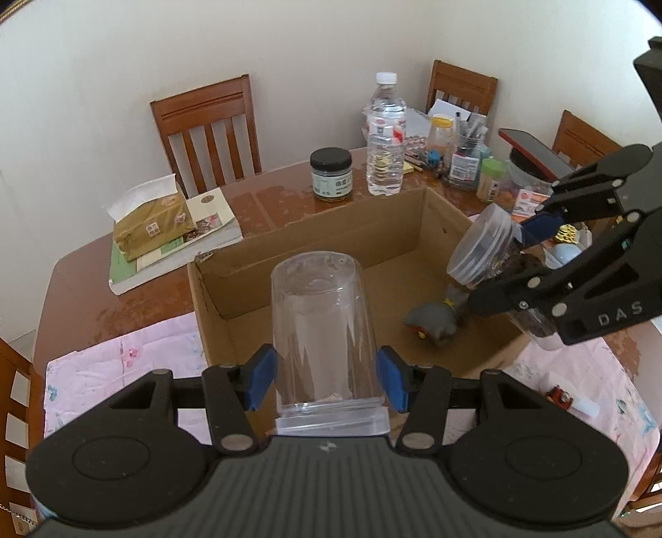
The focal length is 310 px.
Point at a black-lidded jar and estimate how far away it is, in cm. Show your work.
Position in the image: (331, 174)
Endpoints: (311, 175), (352, 173)
Apparent size = sqrt((352 - 311)**2 + (175 - 173)**2) = 41 px
Real size ~ 6.8 cm
Distance = focal length * real size / apparent size = 310 * 6.8 / 41 = 51.4 cm
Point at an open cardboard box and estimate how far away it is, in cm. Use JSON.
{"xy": [331, 231], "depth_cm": 34.8}
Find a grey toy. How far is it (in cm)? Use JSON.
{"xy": [435, 323], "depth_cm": 30.0}
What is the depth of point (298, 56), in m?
0.990
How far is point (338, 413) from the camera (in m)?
0.110
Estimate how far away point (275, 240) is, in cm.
32.5
